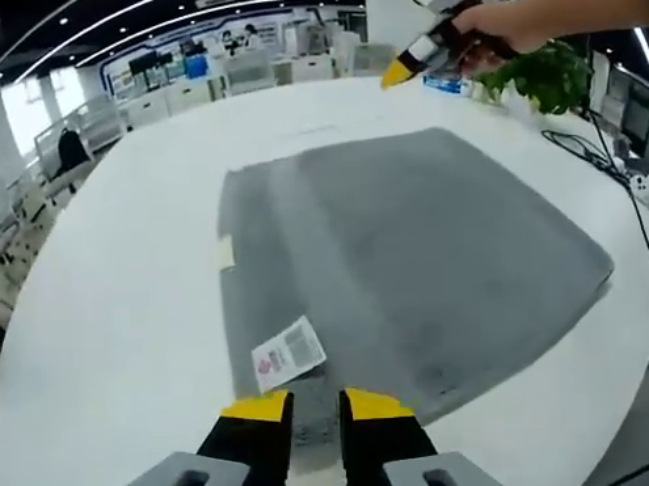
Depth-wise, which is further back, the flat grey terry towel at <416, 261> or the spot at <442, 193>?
the spot at <442, 193>
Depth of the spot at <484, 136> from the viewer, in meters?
roughly 0.461 meters
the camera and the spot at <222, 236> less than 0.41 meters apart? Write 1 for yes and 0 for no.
1
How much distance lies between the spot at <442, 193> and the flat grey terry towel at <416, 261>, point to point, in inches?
roughly 4.8 inches
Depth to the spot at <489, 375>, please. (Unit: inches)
roughly 5.6 inches
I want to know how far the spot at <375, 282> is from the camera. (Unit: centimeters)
roughly 20.8 centimeters
